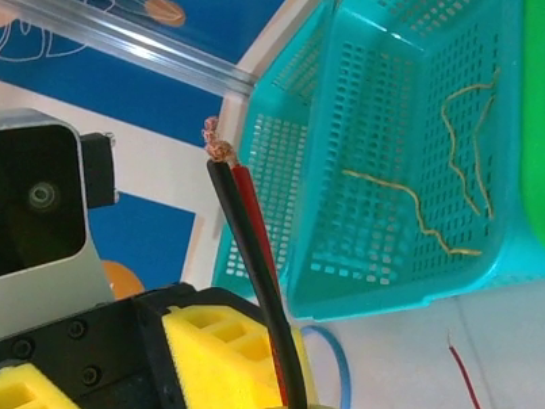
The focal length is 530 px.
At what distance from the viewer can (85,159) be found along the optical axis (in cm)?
16.8

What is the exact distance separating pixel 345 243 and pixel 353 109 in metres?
0.142

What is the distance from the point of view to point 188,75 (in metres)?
0.890

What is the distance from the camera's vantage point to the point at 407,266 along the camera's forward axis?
19.44 inches

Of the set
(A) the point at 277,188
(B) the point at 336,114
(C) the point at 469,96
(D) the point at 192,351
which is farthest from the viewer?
(A) the point at 277,188

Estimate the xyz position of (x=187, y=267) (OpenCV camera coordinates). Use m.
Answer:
(-0.133, 0.100, 0.837)

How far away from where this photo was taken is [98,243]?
2.610ft

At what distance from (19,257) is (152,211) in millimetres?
685

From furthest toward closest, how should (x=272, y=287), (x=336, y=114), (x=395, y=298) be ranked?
1. (x=336, y=114)
2. (x=395, y=298)
3. (x=272, y=287)

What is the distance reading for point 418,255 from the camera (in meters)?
0.484

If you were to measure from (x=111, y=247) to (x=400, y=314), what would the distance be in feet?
1.570

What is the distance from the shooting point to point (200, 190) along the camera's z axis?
2.860 feet

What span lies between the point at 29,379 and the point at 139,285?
702 mm

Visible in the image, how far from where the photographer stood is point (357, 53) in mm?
571

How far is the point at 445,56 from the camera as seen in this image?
0.541 m

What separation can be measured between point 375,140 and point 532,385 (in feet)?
0.944

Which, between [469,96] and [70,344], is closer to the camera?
[70,344]

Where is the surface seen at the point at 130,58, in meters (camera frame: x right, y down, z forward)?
(-0.223, -0.227, 0.864)

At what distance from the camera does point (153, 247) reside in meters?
0.823

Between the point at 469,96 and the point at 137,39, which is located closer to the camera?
the point at 469,96

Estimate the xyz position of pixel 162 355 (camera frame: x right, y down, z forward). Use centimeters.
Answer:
(-3.3, 4.6, 16.1)

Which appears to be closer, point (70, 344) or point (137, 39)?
point (70, 344)

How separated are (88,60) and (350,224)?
544 mm
